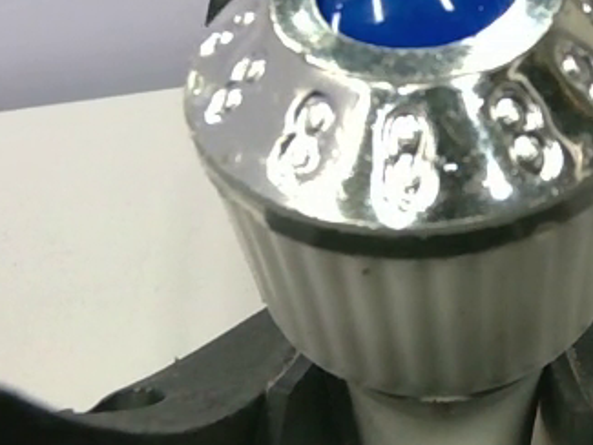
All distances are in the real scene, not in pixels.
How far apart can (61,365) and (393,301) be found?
2.192 feet

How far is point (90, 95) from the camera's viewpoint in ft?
3.147

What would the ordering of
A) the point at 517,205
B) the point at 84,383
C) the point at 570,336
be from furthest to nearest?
the point at 84,383, the point at 570,336, the point at 517,205

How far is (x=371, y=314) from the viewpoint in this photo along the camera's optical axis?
6.5 cm

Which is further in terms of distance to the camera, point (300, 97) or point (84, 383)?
point (84, 383)

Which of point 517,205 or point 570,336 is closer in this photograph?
point 517,205

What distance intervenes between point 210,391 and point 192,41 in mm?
861

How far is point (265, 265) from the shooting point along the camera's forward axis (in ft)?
0.222

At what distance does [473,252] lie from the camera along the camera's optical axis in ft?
0.185

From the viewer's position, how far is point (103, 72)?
3.064 ft

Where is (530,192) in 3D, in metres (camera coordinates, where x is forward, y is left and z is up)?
(0.055, -0.017, 0.002)

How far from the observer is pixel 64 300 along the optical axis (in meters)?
0.738

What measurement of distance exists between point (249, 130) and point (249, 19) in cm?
1.2

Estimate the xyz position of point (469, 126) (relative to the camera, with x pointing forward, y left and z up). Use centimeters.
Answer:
(5.5, -1.2, 0.7)

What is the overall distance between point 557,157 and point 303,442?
3.9 cm

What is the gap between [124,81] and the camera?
3.096ft

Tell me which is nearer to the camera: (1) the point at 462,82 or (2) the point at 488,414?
(1) the point at 462,82

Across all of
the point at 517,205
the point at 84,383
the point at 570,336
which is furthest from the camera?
the point at 84,383

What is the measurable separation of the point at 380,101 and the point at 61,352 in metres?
0.684

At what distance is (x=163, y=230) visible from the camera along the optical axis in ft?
2.521

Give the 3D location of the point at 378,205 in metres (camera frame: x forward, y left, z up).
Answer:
(0.056, -0.006, 0.001)

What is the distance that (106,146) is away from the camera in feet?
2.796
